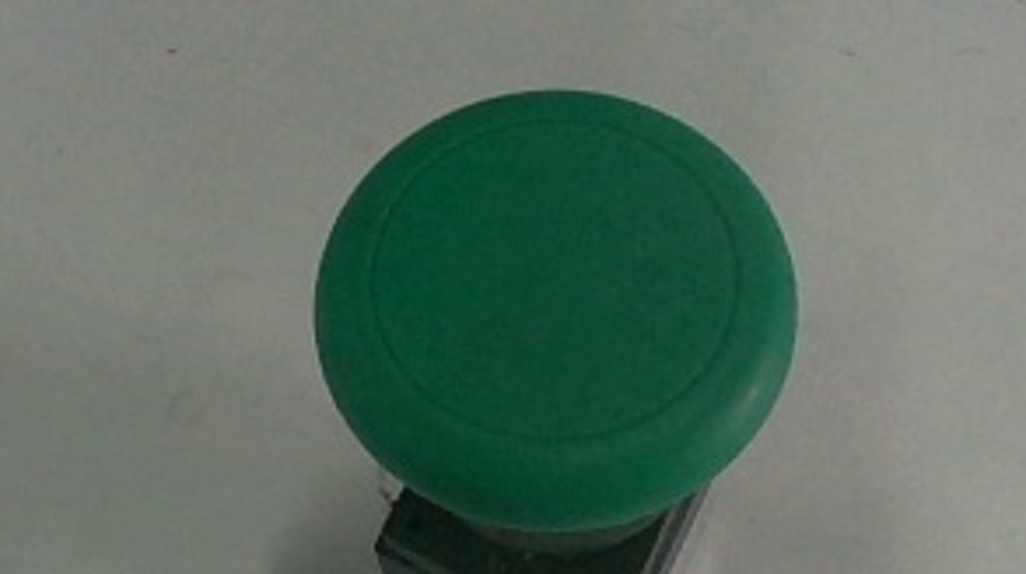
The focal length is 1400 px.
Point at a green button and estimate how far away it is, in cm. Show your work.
Position in the image: (558, 281)
Opposite edges: (316, 311), (793, 311)
Size in pixels = 793 − 316 = 477 px
Real size ≈ 3.8 cm
Distance from the camera = focal length × real size / size in pixels = 1400 × 3.8 / 477 = 11.2 cm
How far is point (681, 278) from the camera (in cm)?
11.0
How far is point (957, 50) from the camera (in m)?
0.206
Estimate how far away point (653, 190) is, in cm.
11.4
